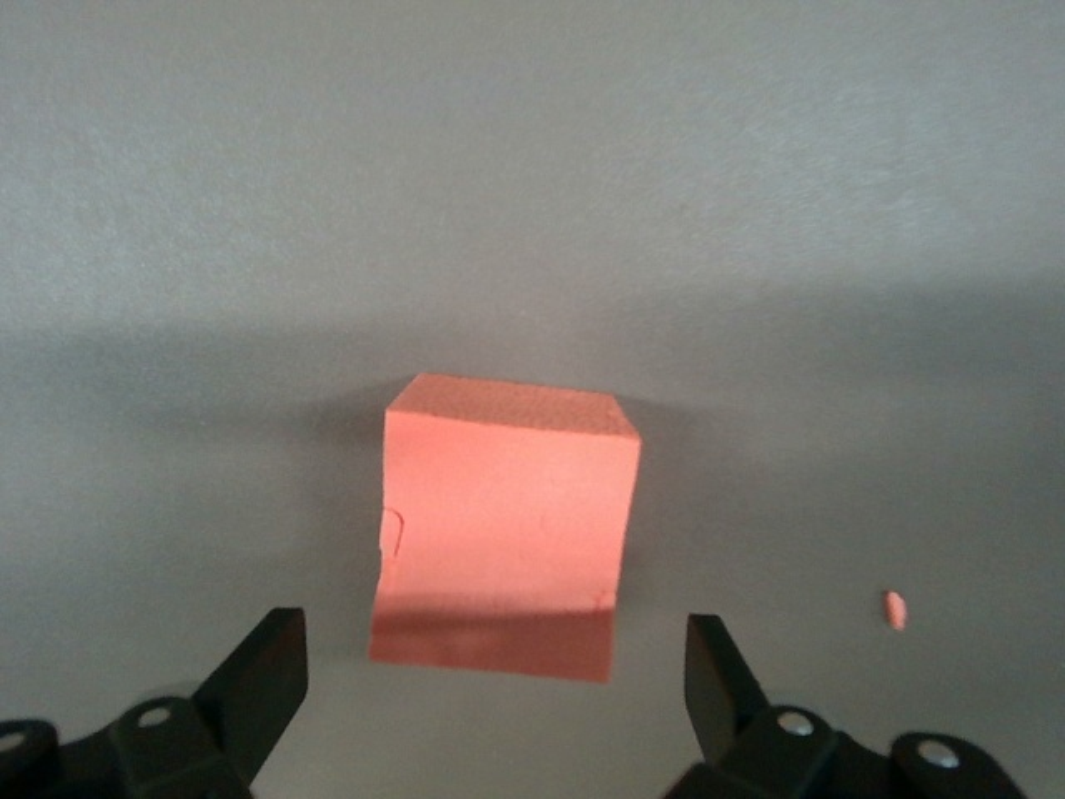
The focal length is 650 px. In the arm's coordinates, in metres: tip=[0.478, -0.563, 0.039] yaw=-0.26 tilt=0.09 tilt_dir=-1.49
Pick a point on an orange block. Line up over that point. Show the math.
Orange block: at (505, 531)
Spot straight below the gripper: (497, 650)
Gap right in the picture: about 0.002 m
Gap up in the picture: about 0.034 m
Picture right, in the arm's axes = (cos(yaw), sin(yaw)) = (cos(-0.26), sin(-0.26)) = (0.966, -0.257)
Picture up, in the arm's axes = (-sin(yaw), cos(yaw)) = (0.257, 0.966)
Move = gap right * picture right + gap up * picture up = 0.002 * (0.966, -0.257) + 0.034 * (0.257, 0.966) = (0.011, 0.032) m
New position = tip + move = (0.478, -0.563) + (0.011, 0.032) = (0.489, -0.531) m
Length of the move = sqrt(0.011^2 + 0.032^2) = 0.034 m
Lined up to begin with (within 0.02 m)? 0.034 >= 0.02, so no
